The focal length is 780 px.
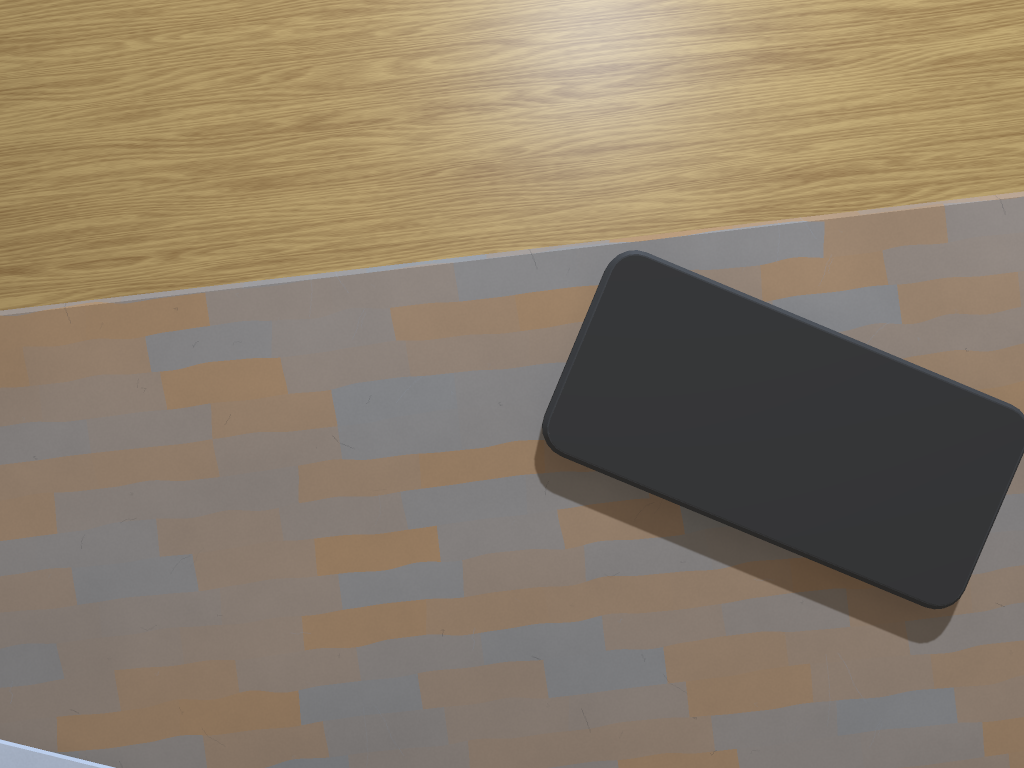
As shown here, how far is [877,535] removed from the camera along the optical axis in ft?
0.859

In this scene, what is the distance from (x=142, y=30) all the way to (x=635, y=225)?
730 millimetres

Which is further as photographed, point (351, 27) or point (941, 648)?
point (351, 27)

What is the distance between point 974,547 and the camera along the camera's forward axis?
26.2 cm

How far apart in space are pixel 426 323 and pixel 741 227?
11.3 cm

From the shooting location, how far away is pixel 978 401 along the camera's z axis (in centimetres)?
26.1

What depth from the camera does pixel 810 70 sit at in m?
1.073

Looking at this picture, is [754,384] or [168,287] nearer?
[754,384]

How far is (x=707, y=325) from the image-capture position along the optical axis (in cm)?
26.0

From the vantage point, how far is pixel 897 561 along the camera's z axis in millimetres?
262

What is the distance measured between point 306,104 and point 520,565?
0.964 metres

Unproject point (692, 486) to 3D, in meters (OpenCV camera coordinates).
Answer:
(0.061, 0.034, 0.261)

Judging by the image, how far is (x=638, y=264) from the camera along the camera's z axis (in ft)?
0.853

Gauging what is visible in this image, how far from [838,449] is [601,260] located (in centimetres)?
10.2

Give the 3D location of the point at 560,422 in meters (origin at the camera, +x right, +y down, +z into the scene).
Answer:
(0.016, 0.013, 0.261)

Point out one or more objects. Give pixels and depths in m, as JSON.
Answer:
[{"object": "phone", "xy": [785, 429], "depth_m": 0.261}]

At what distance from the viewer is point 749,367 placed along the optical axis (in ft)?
0.855
